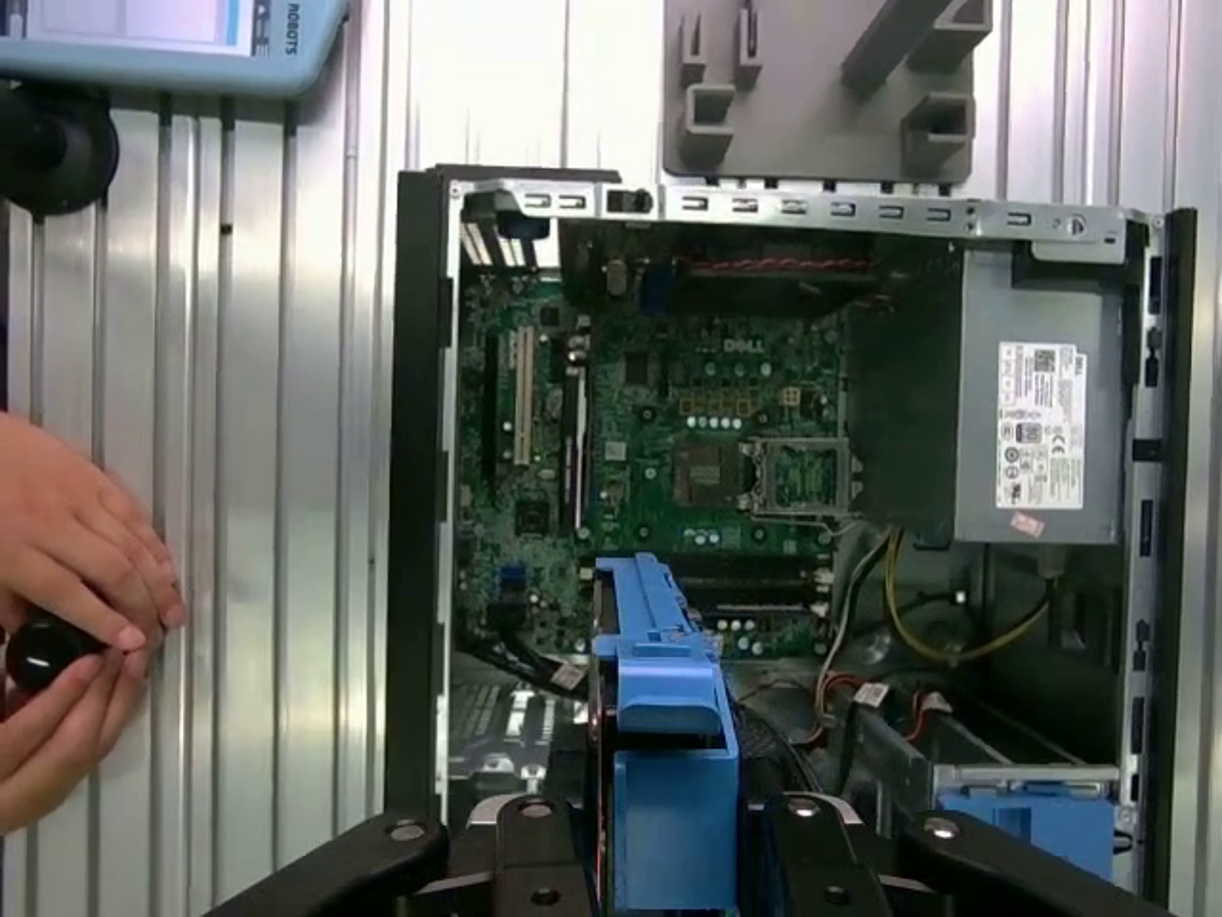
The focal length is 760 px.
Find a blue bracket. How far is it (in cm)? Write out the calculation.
Position in the image: (676, 788)
Edge pixels: (619, 737), (731, 728)
Size in pixels = sqrt((731 - 619)^2 + (737 - 728)^2) = 112 px
Physical size ≈ 2.0 cm
Depth = focal length * physical size / size in pixels = 760 * 2.0 / 112 = 13.6 cm
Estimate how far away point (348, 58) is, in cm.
49.5
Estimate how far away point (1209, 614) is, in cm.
52.1
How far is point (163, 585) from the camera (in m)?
0.477
